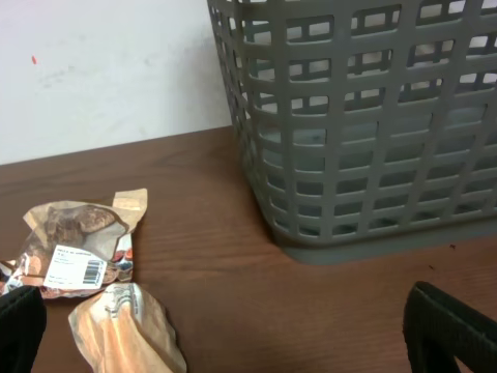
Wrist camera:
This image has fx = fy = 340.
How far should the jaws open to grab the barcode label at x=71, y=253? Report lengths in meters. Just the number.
0.049
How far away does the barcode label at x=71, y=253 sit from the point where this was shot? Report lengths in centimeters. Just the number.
31.2
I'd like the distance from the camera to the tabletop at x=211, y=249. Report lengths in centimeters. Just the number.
35.6
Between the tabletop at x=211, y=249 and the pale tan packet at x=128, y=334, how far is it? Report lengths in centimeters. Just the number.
15.4
